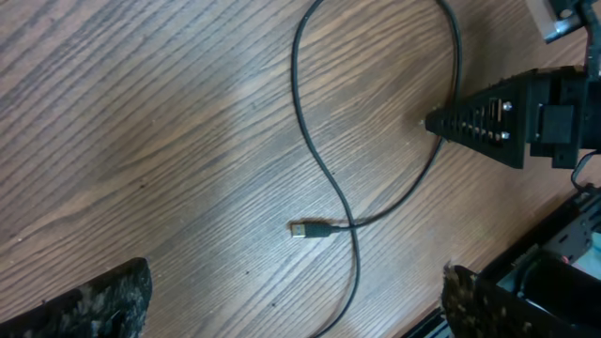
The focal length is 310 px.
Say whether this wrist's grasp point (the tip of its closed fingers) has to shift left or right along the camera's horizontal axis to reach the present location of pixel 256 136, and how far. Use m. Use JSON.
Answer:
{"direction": "left", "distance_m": 0.038}

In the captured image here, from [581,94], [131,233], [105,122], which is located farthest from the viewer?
[131,233]

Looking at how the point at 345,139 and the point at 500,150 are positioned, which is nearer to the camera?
the point at 500,150

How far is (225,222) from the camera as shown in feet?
0.915

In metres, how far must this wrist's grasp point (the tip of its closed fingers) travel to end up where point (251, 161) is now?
0.185

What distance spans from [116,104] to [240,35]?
0.355 feet

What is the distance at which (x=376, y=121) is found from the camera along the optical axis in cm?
29.6

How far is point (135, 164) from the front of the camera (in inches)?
9.57

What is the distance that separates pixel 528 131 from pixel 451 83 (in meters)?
0.118

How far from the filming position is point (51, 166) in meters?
0.226

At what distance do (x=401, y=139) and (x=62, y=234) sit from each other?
1.022 feet

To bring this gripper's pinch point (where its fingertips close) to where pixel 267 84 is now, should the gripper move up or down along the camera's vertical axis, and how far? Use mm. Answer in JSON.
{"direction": "up", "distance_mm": 106}

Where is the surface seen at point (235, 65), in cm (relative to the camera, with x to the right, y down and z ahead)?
(-5.3, -8.4, 24.5)

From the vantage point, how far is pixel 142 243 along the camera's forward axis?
26.1cm

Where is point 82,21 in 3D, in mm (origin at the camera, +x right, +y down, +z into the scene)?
(-151, -102, 208)

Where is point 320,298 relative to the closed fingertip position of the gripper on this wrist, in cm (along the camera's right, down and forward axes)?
(2.2, 10.8, 24.0)

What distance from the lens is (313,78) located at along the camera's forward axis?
0.267 metres

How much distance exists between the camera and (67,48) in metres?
0.210

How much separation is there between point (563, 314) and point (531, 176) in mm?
159

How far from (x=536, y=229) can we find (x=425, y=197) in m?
0.201

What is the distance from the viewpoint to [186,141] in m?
0.249

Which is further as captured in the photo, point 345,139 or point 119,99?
point 345,139

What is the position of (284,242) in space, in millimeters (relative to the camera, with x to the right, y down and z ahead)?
(-17, 72, 303)

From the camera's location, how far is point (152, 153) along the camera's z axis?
244 mm

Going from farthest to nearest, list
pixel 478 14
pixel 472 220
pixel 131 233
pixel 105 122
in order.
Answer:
pixel 472 220 → pixel 478 14 → pixel 131 233 → pixel 105 122
